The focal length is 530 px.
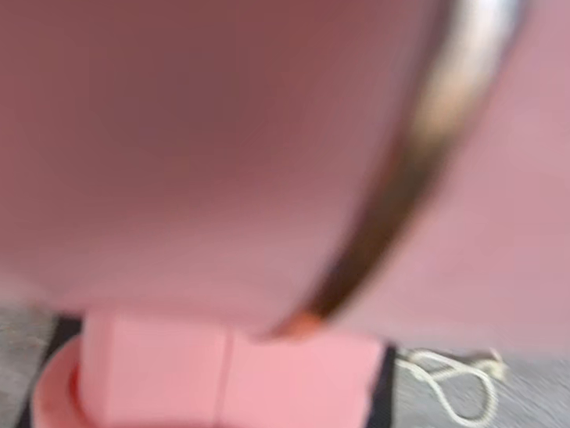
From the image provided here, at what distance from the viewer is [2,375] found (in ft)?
0.874

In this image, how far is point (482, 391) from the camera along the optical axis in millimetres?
339

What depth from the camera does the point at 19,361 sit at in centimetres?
27.0

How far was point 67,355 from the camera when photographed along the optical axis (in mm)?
50
